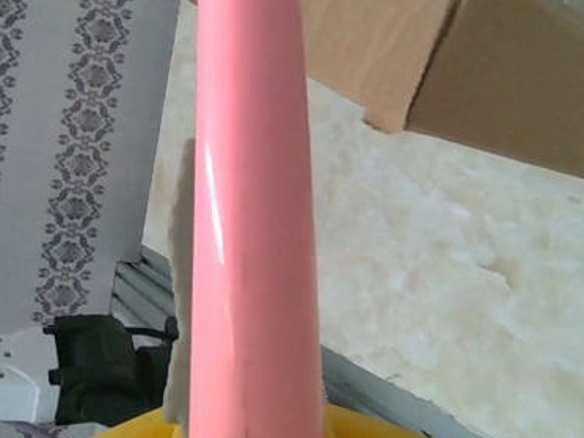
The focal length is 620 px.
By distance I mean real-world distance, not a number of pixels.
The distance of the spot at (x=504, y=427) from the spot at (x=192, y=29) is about 560 mm.
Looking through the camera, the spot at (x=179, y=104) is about 721 mm away.
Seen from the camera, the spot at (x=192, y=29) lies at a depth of 713 mm.
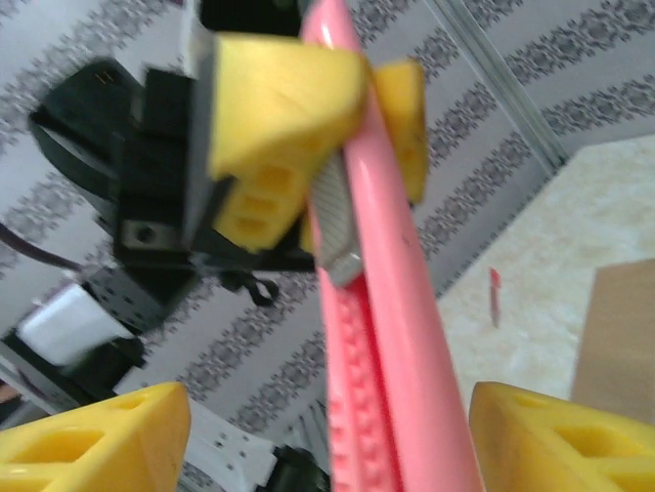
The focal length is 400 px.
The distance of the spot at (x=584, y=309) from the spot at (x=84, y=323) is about 561 mm.
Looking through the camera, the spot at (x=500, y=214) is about 882 mm away.
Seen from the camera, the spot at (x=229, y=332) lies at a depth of 772 mm.
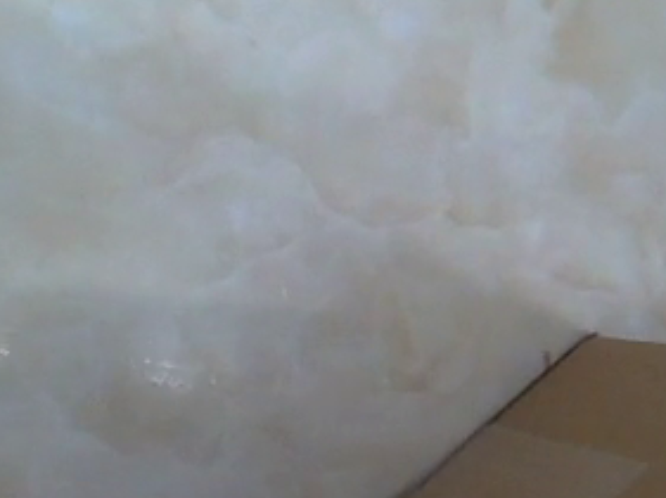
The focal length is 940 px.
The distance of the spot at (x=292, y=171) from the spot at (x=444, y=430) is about 77 mm.
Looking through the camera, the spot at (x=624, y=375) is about 224 mm away.
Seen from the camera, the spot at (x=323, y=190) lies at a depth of 226 mm.
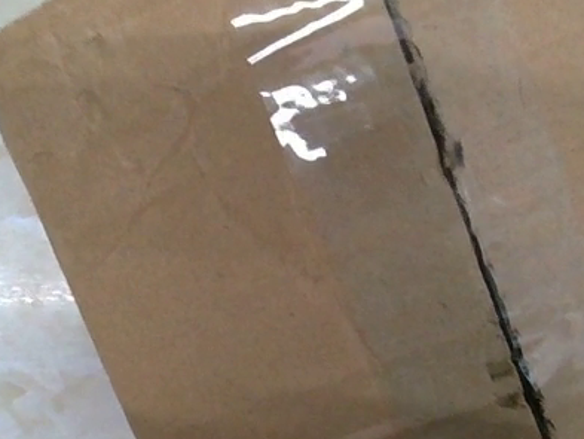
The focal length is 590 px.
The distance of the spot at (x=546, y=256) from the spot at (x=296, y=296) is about 49 mm.
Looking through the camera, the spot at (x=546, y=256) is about 114 mm away.
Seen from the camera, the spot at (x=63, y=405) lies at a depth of 253 mm.
